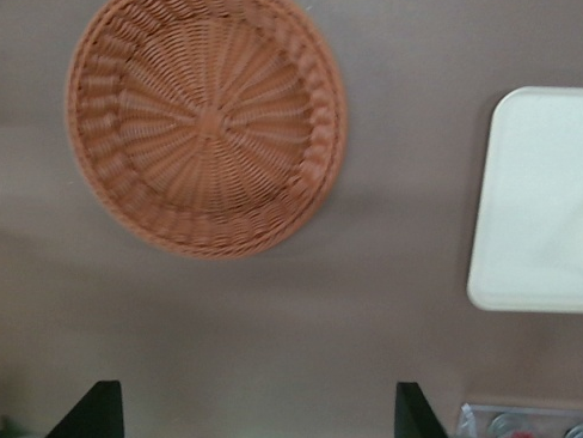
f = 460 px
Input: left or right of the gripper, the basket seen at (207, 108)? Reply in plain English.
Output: Looks like left.
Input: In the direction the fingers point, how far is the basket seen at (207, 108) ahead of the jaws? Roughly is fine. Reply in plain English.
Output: Something like 38cm.
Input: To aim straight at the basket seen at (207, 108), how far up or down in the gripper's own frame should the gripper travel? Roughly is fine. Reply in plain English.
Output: 14cm up in the tool frame.
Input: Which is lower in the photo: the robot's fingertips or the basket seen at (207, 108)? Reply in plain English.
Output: The robot's fingertips are lower in the photo.
